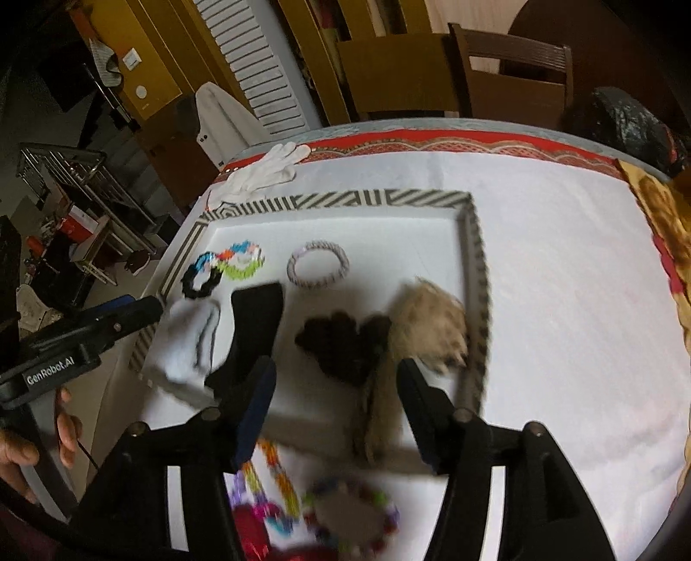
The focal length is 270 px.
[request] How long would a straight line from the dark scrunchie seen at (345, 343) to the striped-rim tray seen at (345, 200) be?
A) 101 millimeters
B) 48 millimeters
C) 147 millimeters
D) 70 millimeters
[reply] C
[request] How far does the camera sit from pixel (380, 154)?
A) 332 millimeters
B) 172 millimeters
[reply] A
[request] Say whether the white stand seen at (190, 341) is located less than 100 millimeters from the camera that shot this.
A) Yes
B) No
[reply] B
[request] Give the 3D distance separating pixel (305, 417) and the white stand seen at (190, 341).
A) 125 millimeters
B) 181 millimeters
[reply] A
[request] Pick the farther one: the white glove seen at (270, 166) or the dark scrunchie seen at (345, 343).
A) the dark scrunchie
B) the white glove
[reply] B
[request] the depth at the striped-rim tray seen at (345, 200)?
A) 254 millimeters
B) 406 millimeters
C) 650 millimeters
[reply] A
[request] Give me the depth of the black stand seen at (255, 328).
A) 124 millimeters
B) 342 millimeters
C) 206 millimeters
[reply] C
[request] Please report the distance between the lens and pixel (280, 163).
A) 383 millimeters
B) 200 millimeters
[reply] A
